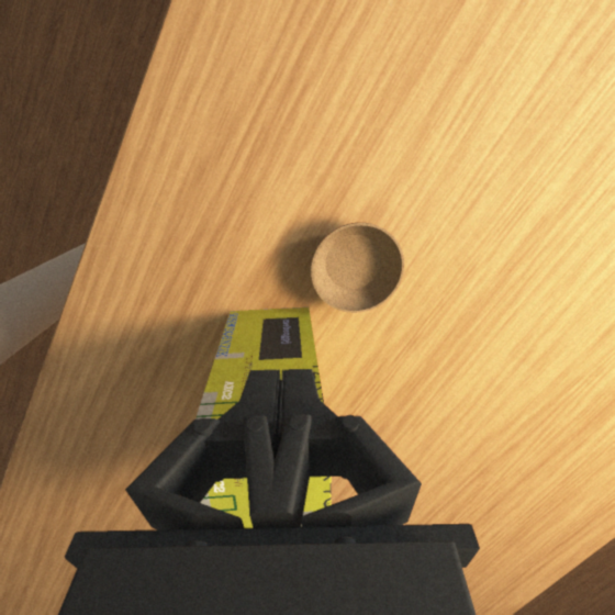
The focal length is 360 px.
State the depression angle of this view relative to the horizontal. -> 66°
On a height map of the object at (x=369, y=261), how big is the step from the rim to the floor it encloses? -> 2.4 cm
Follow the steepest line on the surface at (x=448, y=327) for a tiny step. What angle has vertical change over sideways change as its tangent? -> 0°
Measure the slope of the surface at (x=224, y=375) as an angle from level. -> 90°
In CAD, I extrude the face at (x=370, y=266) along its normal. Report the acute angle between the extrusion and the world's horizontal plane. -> 90°
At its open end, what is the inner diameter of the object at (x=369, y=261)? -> 8.2 cm
